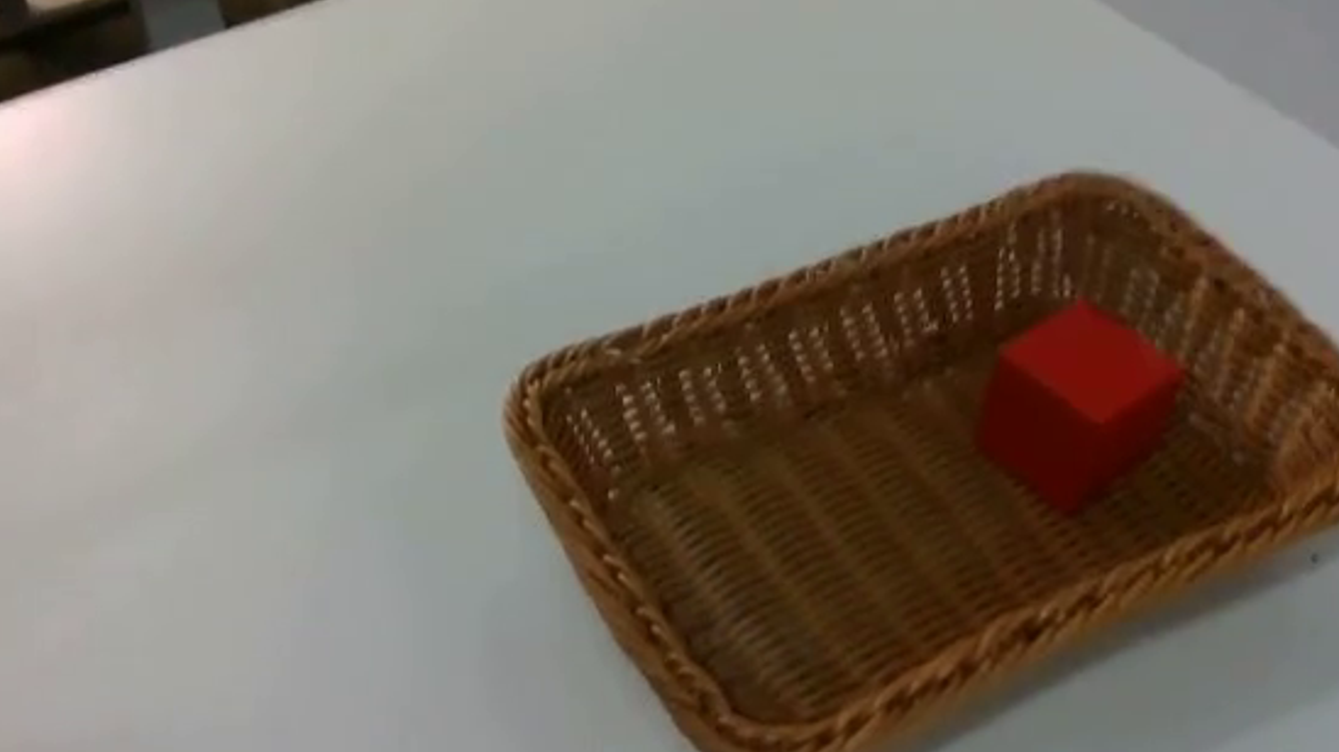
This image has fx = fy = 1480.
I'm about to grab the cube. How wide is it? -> Somewhere near 7.0 cm.
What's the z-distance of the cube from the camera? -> Around 53.6 cm.
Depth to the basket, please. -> About 49.2 cm from the camera.
